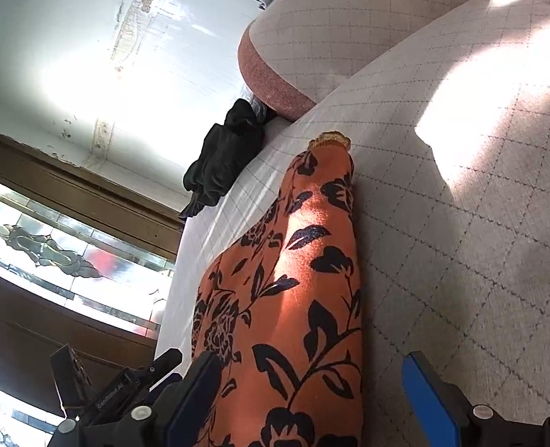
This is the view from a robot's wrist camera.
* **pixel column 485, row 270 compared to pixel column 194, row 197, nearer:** pixel column 485, row 270
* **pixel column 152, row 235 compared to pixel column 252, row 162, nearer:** pixel column 252, row 162
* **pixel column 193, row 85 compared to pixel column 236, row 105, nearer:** pixel column 236, row 105
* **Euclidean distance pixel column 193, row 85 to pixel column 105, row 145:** 54.7 centimetres
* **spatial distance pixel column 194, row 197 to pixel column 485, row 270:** 89.3 centimetres
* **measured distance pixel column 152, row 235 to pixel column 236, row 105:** 81.2 centimetres
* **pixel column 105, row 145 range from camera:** 111.4 centimetres
